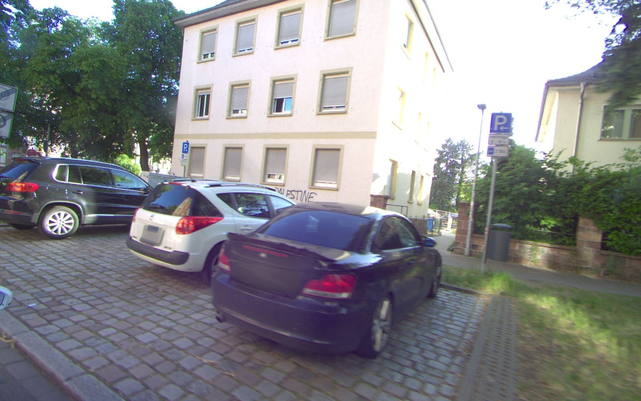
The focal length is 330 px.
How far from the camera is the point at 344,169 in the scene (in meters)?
13.1

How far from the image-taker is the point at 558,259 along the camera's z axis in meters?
9.47

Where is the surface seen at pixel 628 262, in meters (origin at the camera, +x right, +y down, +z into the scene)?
(8.11, 1.35, 8.73)

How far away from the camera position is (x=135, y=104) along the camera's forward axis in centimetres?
1796

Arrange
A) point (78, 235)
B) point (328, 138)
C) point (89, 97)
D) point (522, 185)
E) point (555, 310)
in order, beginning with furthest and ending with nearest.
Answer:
point (89, 97) > point (328, 138) > point (522, 185) > point (78, 235) > point (555, 310)

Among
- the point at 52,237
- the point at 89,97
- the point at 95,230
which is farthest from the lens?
the point at 89,97

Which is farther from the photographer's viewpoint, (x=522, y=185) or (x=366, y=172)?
(x=366, y=172)

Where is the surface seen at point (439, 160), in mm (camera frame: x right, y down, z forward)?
(21609, -8590, 60325)

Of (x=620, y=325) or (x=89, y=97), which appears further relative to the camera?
(x=89, y=97)

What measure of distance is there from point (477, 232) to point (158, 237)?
9.57 m

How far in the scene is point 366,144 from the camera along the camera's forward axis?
41.6 ft

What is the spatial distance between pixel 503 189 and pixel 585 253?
8.77 ft

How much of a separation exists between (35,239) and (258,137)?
9975 millimetres

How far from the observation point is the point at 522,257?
32.5 feet

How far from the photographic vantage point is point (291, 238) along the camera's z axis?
3.35 meters

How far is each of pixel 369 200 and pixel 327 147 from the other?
2.84 metres

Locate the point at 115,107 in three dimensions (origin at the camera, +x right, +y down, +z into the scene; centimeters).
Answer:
(-1107, -525, 1763)

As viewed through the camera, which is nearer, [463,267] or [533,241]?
[463,267]

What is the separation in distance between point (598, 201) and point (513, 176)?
7.08 ft

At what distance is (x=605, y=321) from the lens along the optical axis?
478 centimetres

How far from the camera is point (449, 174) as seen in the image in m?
64.0

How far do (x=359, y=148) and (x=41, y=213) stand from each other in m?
9.72

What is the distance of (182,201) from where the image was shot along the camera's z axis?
4708mm
